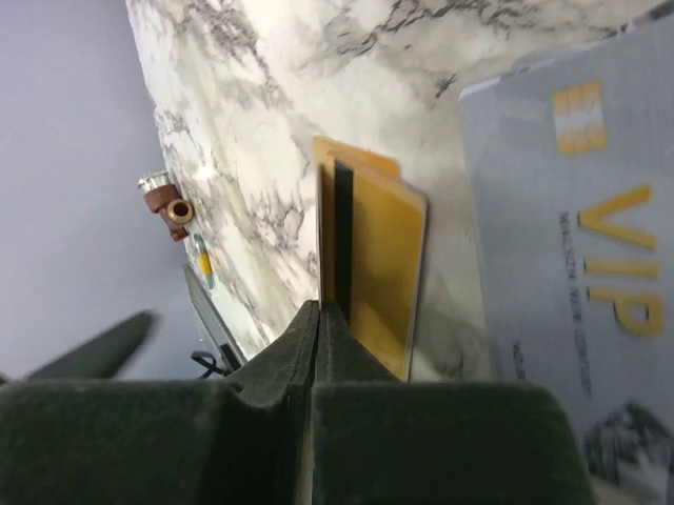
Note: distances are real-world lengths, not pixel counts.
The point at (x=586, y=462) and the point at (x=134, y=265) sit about 0.637 m from each other.
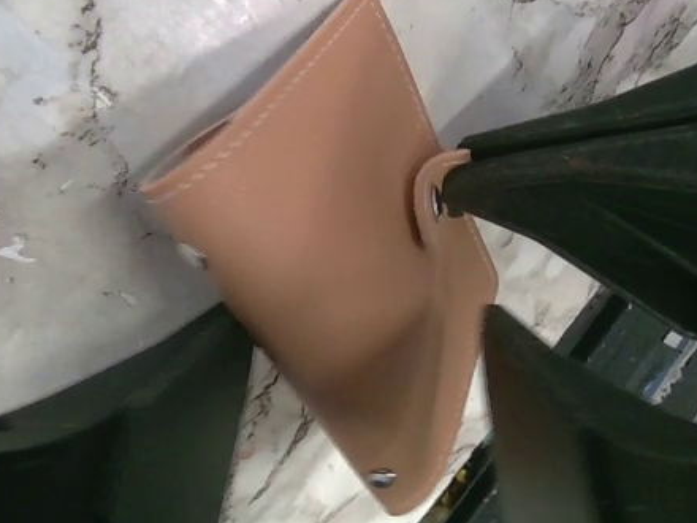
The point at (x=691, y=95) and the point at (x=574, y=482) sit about 0.095 m from each other.
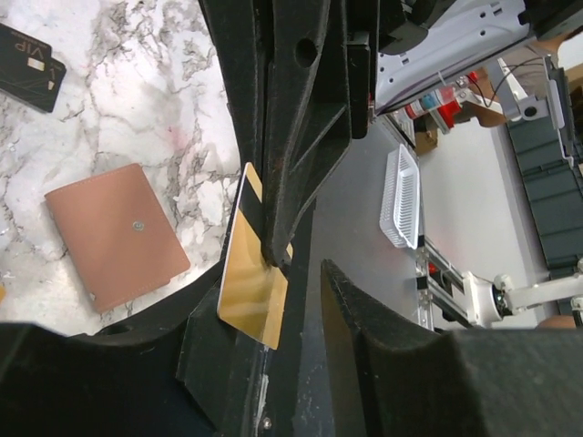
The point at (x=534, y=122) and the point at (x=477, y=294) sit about 1.944 m from each other.
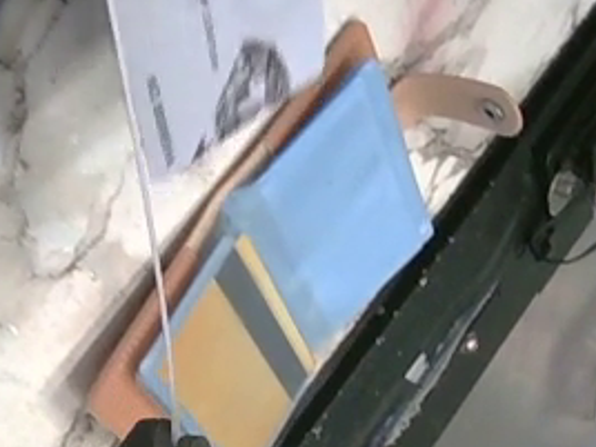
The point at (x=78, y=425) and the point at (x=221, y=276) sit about 0.065 m from each other.
